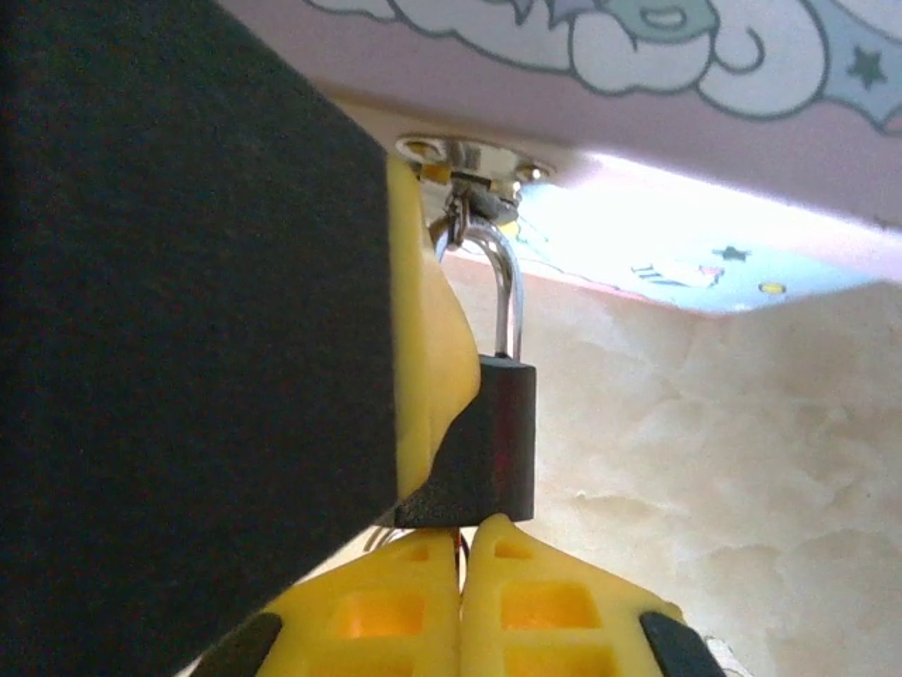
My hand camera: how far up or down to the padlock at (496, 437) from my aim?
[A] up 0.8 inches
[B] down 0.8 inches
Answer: [A]
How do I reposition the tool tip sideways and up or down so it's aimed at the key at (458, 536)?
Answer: Right 0.0 inches, then up 0.3 inches
